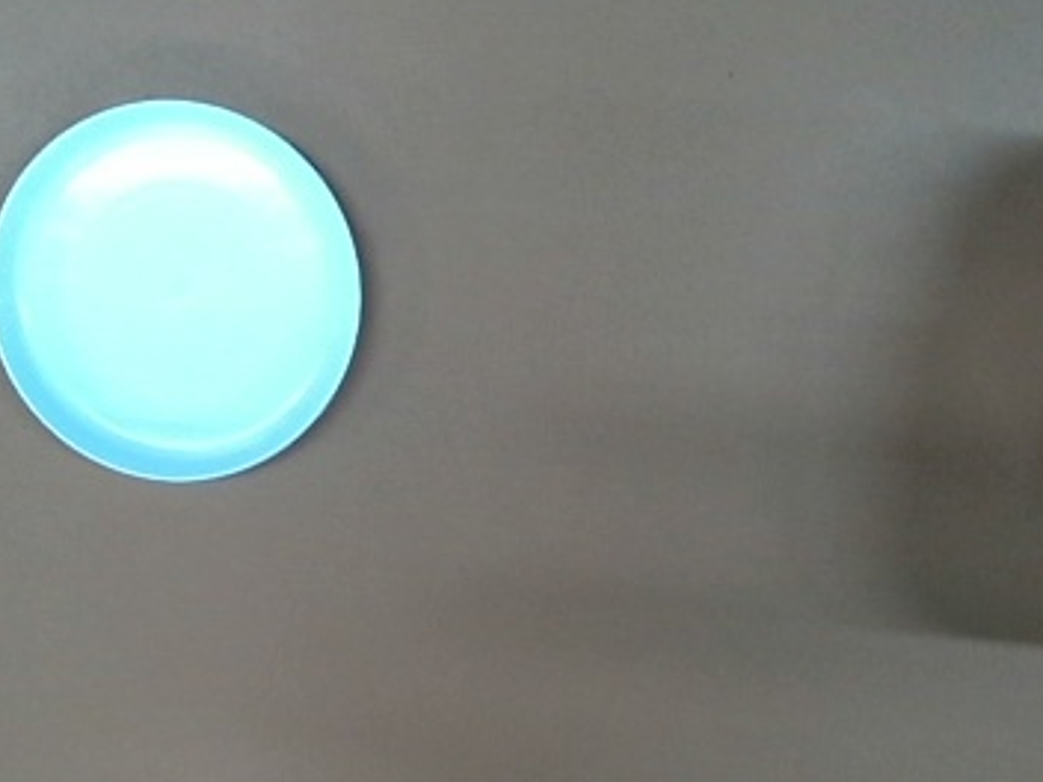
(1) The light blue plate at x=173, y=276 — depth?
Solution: The camera is 576 millimeters from the light blue plate at x=173, y=276.
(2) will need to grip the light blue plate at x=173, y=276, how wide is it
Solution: About 187 millimeters across.
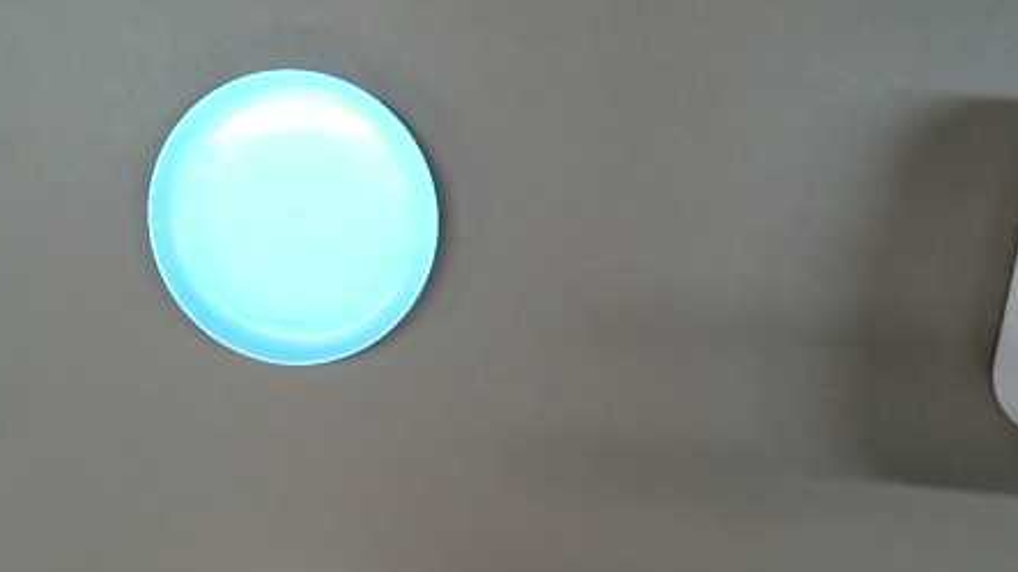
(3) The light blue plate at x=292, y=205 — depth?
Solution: The camera is 576 millimeters from the light blue plate at x=292, y=205.
